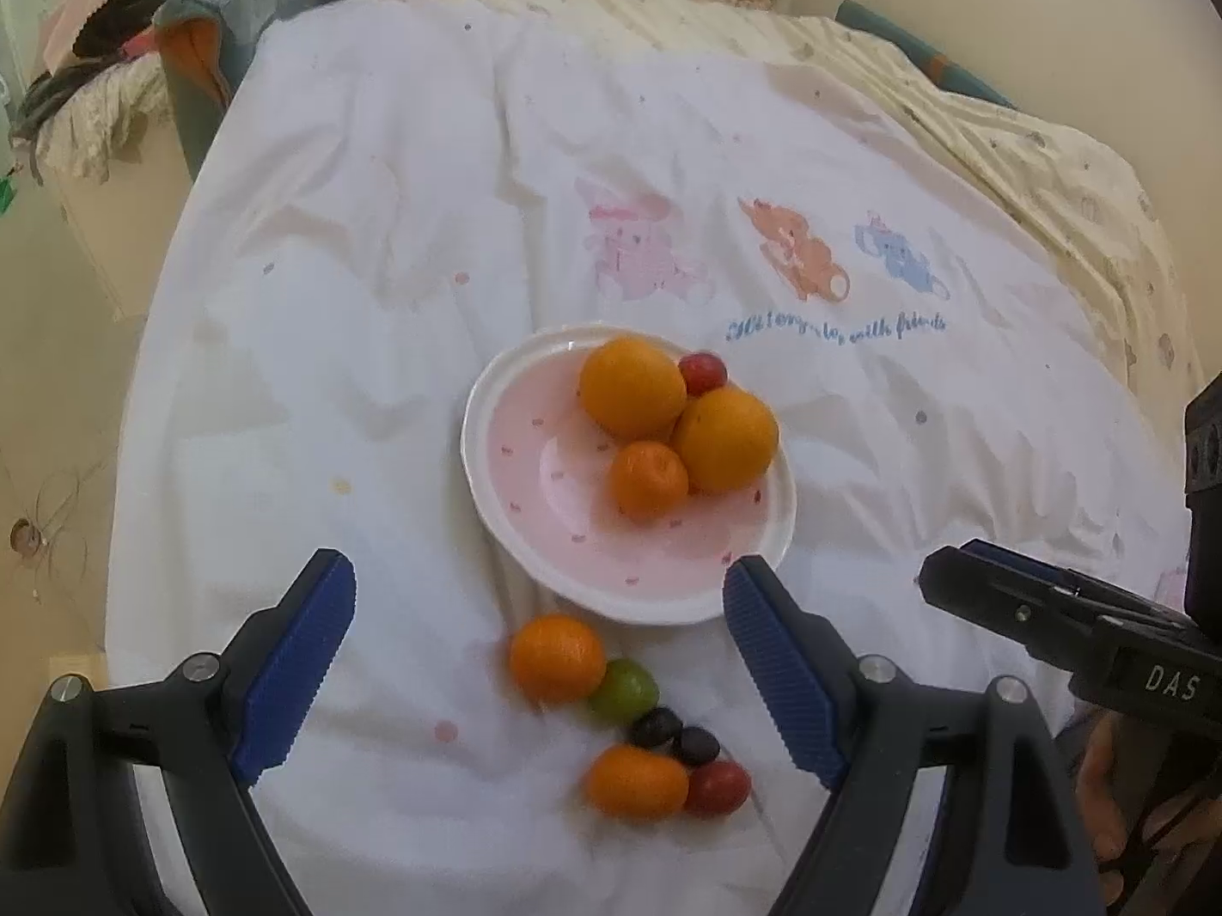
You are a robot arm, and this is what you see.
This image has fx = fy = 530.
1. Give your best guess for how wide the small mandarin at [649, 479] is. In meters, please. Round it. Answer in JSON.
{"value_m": 0.04}
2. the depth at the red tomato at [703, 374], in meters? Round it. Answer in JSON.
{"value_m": 0.31}
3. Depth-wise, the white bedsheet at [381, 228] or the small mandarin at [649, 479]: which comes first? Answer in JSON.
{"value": "small mandarin"}
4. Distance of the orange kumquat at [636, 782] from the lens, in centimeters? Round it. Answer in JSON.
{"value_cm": 18}
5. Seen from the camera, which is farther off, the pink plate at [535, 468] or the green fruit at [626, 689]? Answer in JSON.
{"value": "pink plate"}
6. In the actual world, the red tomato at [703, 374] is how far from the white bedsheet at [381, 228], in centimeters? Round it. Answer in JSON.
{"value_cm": 26}
